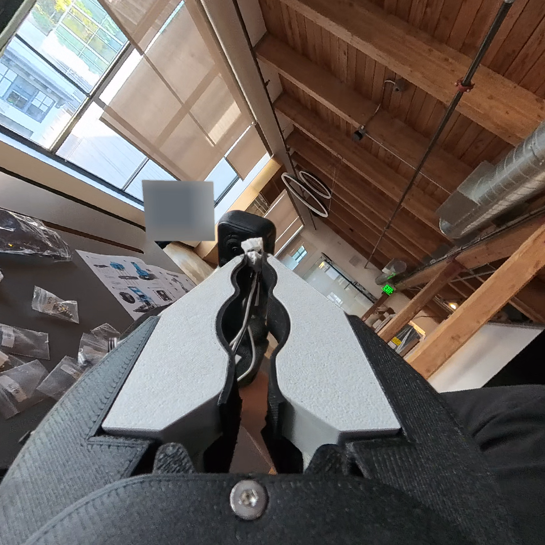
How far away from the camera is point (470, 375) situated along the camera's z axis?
485.5cm

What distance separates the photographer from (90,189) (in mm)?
3933

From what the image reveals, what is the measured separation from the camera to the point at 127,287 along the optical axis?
23.37 inches

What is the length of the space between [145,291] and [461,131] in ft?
12.390

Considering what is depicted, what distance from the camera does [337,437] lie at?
0.205ft

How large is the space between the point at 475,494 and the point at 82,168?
16.043 ft

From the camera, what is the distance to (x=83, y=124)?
3.637 m

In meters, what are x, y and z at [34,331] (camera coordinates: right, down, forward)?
(-0.272, 0.069, 0.334)

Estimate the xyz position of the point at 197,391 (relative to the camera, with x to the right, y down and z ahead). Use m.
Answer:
(-0.018, 0.028, 0.070)

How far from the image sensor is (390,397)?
71mm

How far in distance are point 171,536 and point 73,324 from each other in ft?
1.414

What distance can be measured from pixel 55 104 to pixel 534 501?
4.483 metres

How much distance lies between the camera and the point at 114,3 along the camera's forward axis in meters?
2.981

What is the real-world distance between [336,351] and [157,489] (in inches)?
2.04

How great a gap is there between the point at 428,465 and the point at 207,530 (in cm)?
4.2

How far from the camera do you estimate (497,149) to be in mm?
3182

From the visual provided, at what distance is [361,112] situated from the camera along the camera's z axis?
402.0cm

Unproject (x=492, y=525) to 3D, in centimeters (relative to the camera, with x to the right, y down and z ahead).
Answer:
(3.6, 4.2, 5.0)
